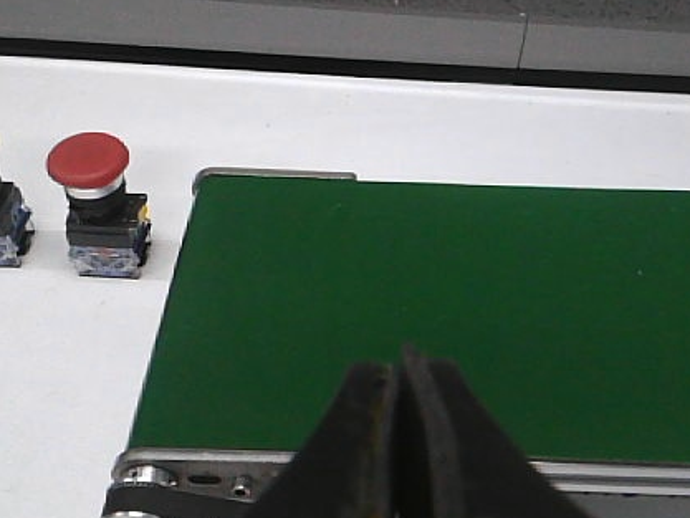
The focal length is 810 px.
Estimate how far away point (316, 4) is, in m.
0.546
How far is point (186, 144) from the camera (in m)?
0.524
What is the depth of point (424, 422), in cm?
9.8
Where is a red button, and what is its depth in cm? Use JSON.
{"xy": [86, 158], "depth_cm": 40.0}
